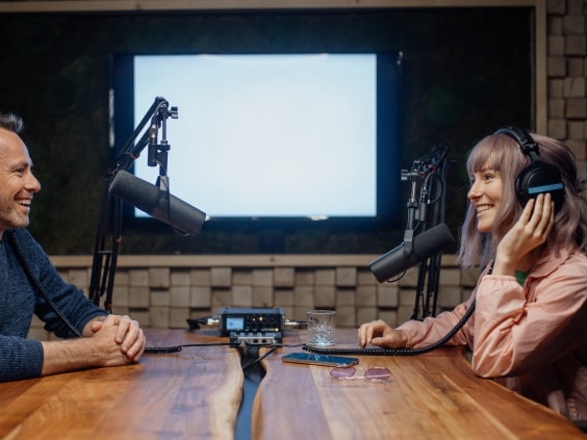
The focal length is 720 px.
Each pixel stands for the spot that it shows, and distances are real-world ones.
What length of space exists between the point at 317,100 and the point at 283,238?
665 millimetres

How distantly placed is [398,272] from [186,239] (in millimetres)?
1696

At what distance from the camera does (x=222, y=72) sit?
131 inches

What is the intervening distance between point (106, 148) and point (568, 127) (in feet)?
7.03

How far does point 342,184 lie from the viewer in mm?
3352

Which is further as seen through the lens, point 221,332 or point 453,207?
point 453,207

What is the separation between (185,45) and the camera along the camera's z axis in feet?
11.0

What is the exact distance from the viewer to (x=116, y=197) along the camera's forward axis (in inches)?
75.0

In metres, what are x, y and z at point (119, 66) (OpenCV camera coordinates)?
(-0.82, -0.72, 3.33)

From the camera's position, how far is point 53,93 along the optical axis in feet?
11.0

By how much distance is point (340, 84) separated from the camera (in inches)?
132

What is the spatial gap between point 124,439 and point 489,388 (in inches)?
29.0

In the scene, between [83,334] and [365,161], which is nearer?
[83,334]

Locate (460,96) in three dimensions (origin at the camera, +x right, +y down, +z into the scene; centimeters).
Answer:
(78, -58, 338)

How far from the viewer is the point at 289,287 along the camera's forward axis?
333 cm

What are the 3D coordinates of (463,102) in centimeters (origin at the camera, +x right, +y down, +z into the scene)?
(79, -55, 338)

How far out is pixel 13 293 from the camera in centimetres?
189

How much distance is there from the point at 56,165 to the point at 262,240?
1.04m

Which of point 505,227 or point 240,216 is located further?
point 240,216

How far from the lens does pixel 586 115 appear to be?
334cm

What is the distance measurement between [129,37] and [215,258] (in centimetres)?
112
